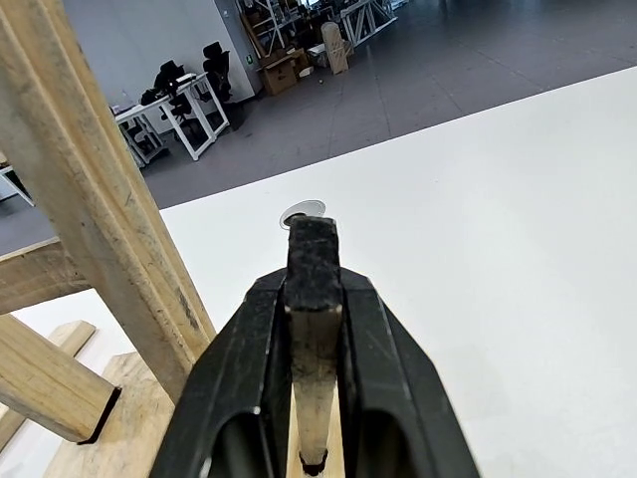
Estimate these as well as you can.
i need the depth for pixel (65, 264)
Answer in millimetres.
109 millimetres
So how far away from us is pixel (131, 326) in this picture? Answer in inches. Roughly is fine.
5 inches
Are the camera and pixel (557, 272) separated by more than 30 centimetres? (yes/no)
No
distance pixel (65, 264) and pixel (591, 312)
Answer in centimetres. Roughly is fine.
24 centimetres
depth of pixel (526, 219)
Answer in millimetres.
217 millimetres
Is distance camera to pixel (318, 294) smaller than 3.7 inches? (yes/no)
Yes
